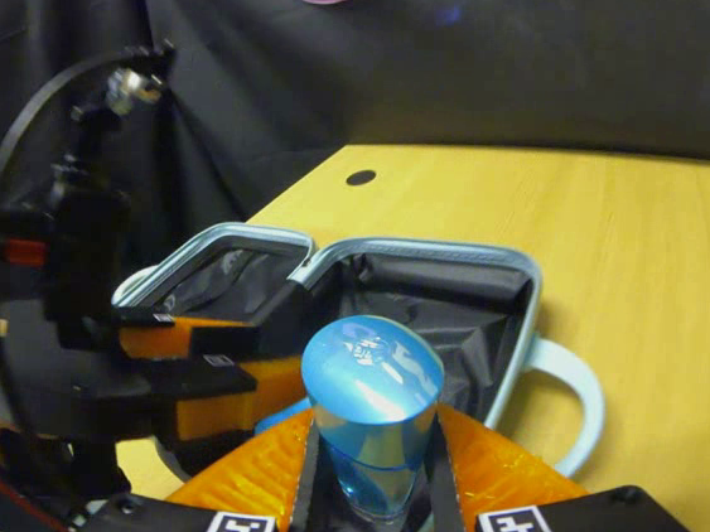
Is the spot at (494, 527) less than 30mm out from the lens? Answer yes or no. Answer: no
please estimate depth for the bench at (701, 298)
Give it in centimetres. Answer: approximately 30.4cm
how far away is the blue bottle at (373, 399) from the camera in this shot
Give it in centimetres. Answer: approximately 9.4cm
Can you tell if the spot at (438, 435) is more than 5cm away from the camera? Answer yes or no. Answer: yes
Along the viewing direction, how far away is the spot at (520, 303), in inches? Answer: approximately 13.2in
